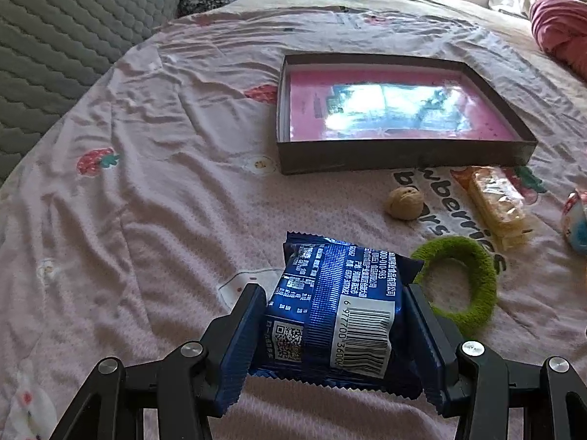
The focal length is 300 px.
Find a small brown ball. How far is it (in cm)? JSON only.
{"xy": [403, 204], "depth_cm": 24.6}
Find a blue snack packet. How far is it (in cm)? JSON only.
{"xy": [333, 325], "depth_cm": 10.3}
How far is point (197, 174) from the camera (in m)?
0.272
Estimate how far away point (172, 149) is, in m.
0.297
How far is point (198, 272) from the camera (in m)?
0.200
